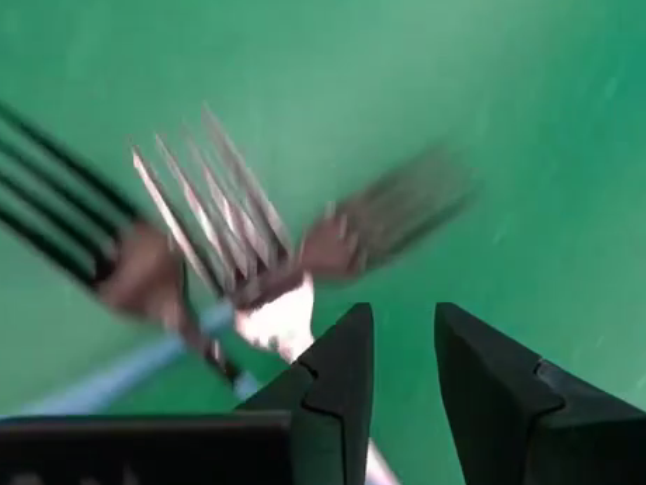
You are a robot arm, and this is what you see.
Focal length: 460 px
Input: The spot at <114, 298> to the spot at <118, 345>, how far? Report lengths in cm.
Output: 1.3 centimetres.
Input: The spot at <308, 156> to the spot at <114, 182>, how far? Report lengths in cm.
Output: 5.9 centimetres.
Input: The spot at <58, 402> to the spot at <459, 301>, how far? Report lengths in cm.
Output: 12.2 centimetres.
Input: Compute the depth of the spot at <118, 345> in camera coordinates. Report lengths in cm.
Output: 13.6 centimetres.
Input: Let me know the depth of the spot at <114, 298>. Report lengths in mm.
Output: 137 millimetres.
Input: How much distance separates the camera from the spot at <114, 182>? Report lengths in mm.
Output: 141 millimetres.
